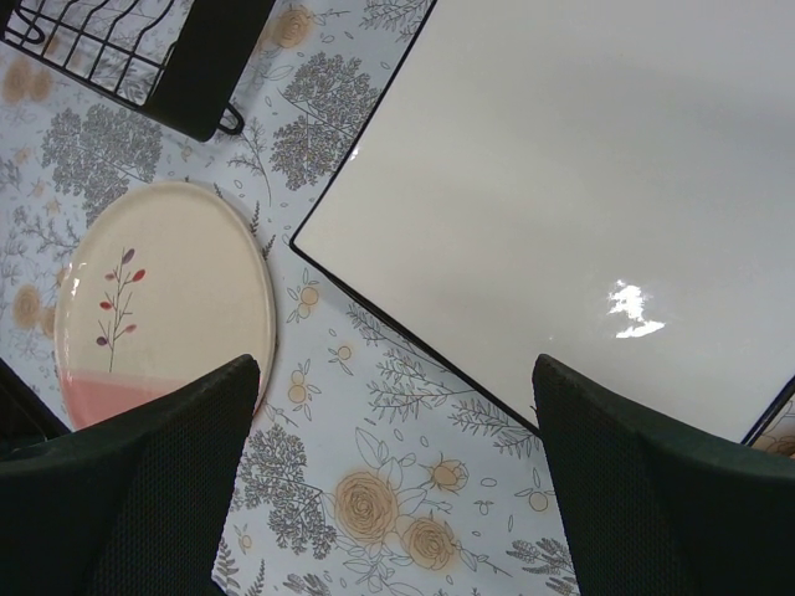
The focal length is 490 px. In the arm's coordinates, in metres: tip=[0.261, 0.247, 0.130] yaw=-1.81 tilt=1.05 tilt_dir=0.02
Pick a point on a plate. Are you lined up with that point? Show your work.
Plate: at (167, 297)
Going straight down, the gripper lands at: (466, 365)
Gap right in the image: about -0.225 m
Gap up in the image: about 0.046 m
Image right, in the arm's axes = (cos(yaw), sin(yaw)) = (cos(-1.81), sin(-1.81)) = (-0.237, -0.972)
Image up, in the arm's axes = (-sin(yaw), cos(yaw)) = (0.972, -0.237)
Move = gap right * image right + gap up * image up = -0.225 * (-0.237, -0.972) + 0.046 * (0.972, -0.237) = (0.098, 0.208) m
Goal = tip + move = (0.261, 0.247) + (0.098, 0.208) = (0.359, 0.455) m
Length of the move = sqrt(0.098^2 + 0.208^2) = 0.230 m
Lined up (within 0.02 m)? 0.230 >= 0.02, so no
